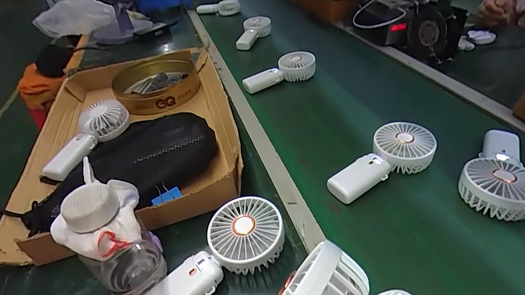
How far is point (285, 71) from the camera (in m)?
0.739
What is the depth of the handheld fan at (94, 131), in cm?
55.6
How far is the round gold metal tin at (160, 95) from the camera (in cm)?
73.3
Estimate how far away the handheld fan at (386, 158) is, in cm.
46.8
